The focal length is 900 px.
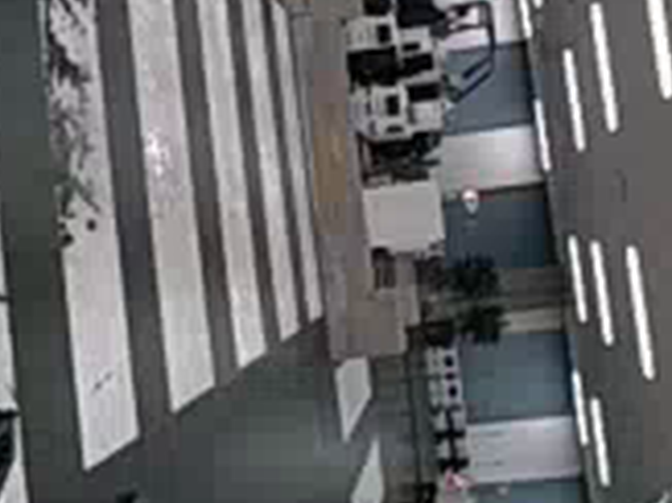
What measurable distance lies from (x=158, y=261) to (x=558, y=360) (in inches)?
497.74

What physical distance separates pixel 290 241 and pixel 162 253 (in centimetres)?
240.9

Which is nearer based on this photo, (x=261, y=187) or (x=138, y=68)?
(x=138, y=68)

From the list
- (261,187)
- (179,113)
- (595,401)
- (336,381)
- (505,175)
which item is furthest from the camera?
(505,175)

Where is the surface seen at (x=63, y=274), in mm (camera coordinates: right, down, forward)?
(-752, 58, 2498)

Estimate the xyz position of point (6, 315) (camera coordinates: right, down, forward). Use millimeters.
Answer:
(-792, 150, 2180)

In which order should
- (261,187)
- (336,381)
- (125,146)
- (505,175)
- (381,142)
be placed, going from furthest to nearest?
(505,175) > (381,142) > (336,381) > (261,187) > (125,146)

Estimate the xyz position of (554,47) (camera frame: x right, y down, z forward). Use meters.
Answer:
(2.848, -2.670, 11.457)

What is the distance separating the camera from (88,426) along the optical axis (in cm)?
257.1

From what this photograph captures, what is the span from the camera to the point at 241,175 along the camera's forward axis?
4.569 m

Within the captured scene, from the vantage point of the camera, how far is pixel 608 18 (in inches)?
319.95

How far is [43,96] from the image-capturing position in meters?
2.476

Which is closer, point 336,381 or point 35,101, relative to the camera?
point 35,101

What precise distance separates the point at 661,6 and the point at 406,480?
21.779 feet

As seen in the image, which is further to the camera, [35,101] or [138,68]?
[138,68]

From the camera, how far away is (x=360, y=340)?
677.6cm

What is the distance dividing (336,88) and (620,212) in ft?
10.745

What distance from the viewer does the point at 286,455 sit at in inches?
191.89

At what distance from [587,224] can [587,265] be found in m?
0.777

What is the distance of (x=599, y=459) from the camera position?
12.557 m

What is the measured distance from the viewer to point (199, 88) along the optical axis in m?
3.999

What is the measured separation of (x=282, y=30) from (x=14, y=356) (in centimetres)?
441.6

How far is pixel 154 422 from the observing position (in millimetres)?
3073
